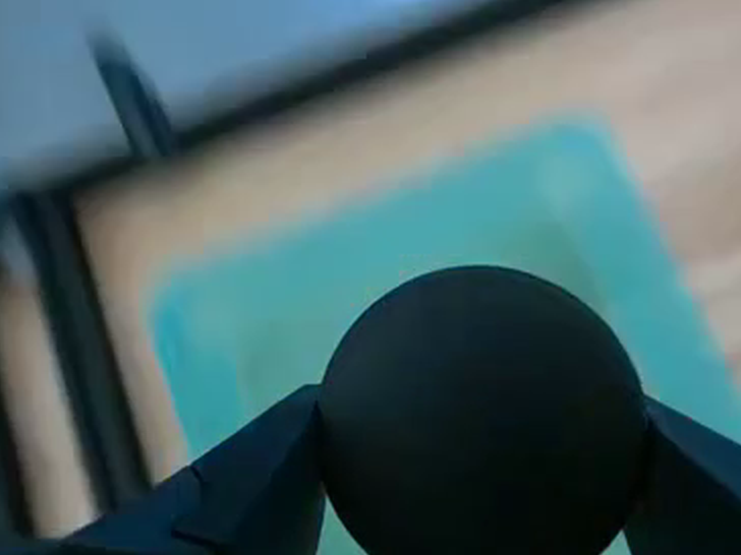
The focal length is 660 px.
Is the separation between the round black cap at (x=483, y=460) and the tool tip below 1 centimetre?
no
